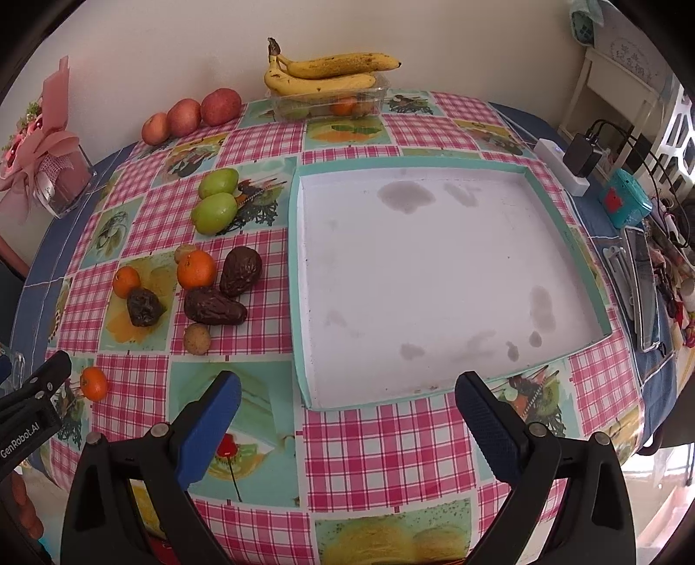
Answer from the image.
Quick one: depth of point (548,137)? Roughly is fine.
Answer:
14 in from the camera.
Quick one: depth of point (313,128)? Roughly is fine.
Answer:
13 in from the camera.
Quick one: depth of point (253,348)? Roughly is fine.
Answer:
8 in from the camera.
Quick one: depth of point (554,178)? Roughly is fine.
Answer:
11 in from the camera.
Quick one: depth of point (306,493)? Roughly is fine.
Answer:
6 in from the camera.
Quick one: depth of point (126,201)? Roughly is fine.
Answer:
12 in from the camera.
